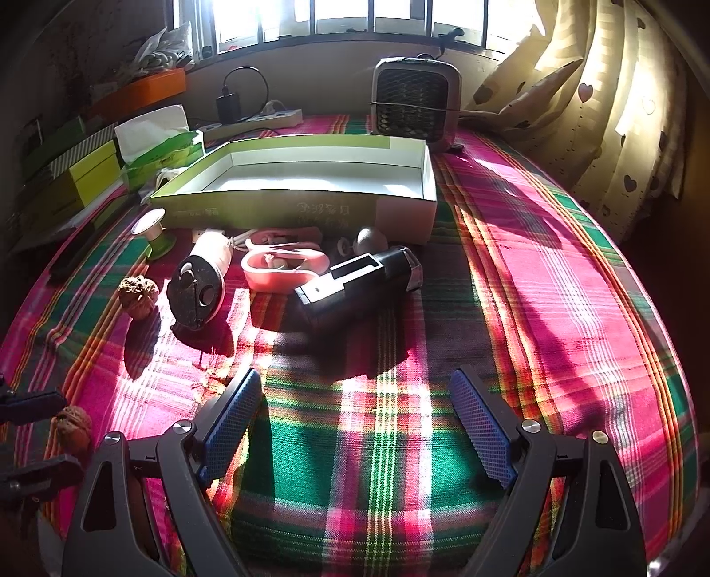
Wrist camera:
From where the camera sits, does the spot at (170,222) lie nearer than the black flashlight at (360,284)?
no
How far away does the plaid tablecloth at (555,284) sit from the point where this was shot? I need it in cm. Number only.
15.9
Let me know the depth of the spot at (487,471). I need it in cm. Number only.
6.7
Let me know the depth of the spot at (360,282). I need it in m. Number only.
0.133
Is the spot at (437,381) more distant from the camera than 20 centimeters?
no
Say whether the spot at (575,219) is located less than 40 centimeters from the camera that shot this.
yes
